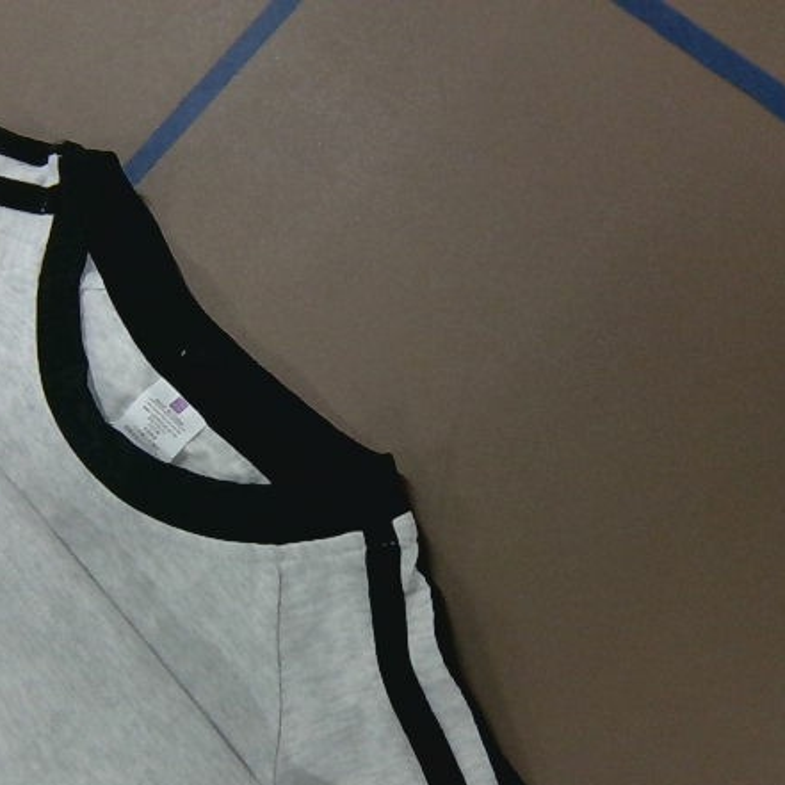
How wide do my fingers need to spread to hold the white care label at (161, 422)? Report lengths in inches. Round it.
Approximately 1 in
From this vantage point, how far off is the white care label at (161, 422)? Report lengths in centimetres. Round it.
Approximately 30 cm
